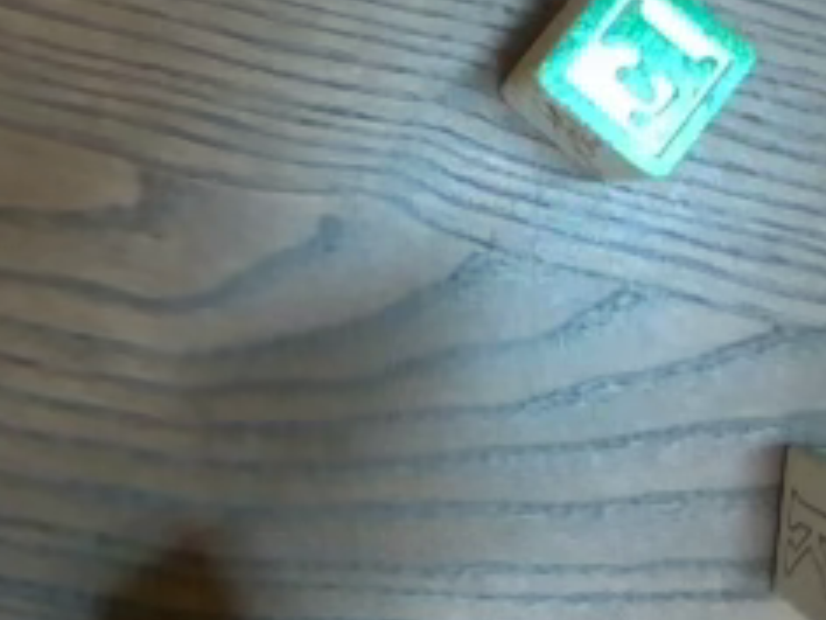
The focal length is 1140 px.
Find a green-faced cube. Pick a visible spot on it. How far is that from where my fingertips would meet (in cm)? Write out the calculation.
Where the fingertips would meet: pixel (377, 562), depth ~ 9.5 cm
Green-faced cube: pixel (631, 71), depth ~ 20.1 cm
Ahead = object depth - fingertip depth = 20.1 - 9.5 = 10.6 cm
Right of the fingertips ~ 4.4 cm
Down from the fingertips ~ -4.9 cm
Distance = sqrt(ahead**2 + right**2 + down**2) = sqrt(10.6**2 + 4.4**2 + (-4.9)**2) = 12.5 cm
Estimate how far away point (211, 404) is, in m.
0.221
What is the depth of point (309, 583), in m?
0.222
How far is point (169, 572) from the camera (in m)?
0.219
